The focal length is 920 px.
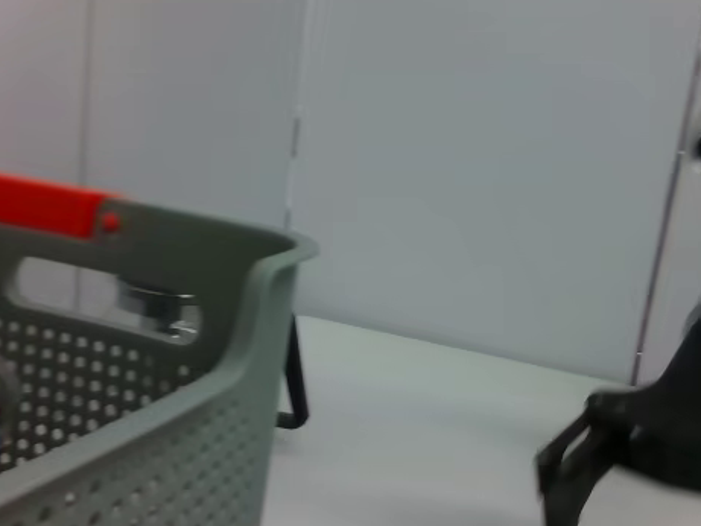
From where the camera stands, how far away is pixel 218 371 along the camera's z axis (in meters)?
0.317

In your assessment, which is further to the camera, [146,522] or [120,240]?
[120,240]

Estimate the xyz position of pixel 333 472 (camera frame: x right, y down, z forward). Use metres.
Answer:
(-0.011, 0.140, 0.617)

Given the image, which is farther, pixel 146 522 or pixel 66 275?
pixel 66 275

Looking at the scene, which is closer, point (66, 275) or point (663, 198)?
point (66, 275)

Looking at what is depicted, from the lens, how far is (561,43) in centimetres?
87.0

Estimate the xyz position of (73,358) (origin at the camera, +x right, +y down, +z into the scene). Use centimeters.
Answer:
(-13.7, 4.7, 46.1)

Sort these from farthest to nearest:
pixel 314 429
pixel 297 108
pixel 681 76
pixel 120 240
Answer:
1. pixel 297 108
2. pixel 681 76
3. pixel 314 429
4. pixel 120 240

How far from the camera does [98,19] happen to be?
2.071ft

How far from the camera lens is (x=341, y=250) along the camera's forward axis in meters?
0.996

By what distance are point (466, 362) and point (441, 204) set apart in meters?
0.166

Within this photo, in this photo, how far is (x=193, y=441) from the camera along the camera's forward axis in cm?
31.2

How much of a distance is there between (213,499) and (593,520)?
338mm

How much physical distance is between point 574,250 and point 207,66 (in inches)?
15.21

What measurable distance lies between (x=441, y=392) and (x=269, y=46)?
14.54 inches

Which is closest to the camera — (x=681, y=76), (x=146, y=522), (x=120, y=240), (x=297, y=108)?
(x=146, y=522)

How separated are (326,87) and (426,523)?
54.0cm

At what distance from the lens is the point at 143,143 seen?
2.323 ft

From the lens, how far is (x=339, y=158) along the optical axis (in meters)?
0.980

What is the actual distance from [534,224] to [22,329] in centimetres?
56.3

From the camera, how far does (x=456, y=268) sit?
3.103 ft

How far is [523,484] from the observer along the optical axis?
633mm

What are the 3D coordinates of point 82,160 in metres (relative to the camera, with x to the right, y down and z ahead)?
(-0.185, -0.071, 0.643)
